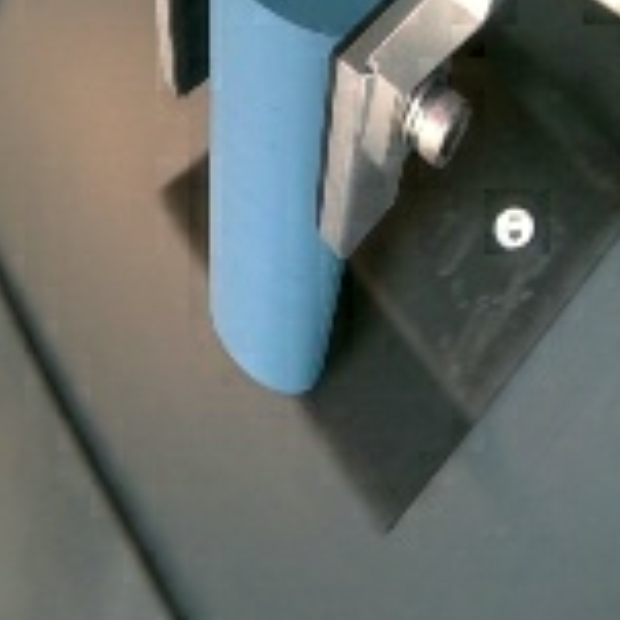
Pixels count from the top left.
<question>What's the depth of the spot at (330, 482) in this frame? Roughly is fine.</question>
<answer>10 in or so.</answer>
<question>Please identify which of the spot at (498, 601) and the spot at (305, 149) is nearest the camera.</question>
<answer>The spot at (305, 149) is closer to the camera.</answer>
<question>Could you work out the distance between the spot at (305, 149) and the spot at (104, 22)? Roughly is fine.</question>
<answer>Just about 8 in.</answer>
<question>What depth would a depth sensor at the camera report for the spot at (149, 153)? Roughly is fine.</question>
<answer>11 in from the camera.</answer>
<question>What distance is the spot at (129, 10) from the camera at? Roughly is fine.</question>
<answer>I'd say 11 in.</answer>
